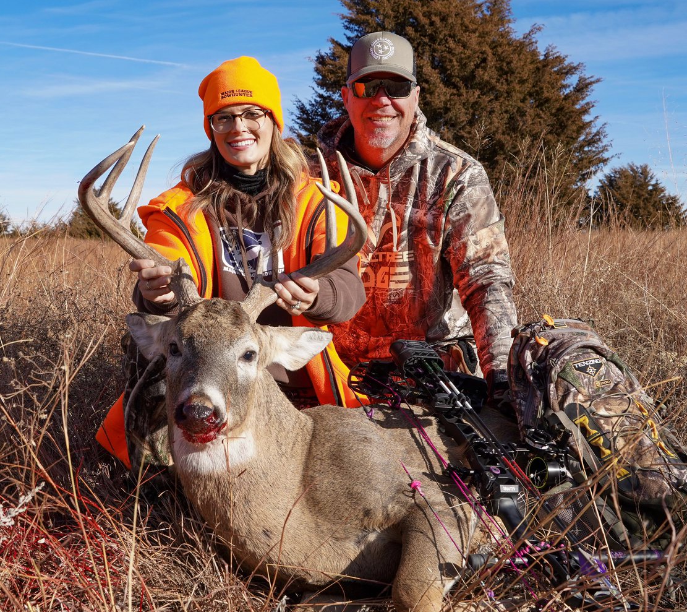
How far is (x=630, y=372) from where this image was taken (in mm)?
3244

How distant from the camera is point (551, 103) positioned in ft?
50.0

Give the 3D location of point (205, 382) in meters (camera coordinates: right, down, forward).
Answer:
(-0.48, 0.26, 2.50)

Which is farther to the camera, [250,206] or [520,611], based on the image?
[250,206]

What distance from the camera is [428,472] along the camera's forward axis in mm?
2965

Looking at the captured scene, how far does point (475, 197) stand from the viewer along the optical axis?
434cm

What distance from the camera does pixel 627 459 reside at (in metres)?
2.73

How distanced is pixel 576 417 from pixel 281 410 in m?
1.21

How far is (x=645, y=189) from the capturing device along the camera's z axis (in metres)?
11.4

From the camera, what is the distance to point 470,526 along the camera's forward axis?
2.72m

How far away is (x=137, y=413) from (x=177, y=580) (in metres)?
0.79

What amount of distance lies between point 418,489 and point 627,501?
0.83m

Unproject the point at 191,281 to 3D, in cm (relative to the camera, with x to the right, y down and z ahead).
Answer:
(-63, -10, 297)

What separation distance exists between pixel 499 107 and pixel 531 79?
5.47 ft

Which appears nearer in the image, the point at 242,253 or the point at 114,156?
the point at 114,156

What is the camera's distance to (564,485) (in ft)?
9.37

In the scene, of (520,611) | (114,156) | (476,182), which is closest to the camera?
(520,611)

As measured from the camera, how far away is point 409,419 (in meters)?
3.24

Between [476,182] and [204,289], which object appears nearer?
[204,289]

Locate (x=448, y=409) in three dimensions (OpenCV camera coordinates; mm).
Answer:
(443, 441, 3049)

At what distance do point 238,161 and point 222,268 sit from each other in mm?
582

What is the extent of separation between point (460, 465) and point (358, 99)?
8.17 feet

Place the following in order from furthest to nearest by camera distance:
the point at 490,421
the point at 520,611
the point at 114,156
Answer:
the point at 490,421, the point at 114,156, the point at 520,611
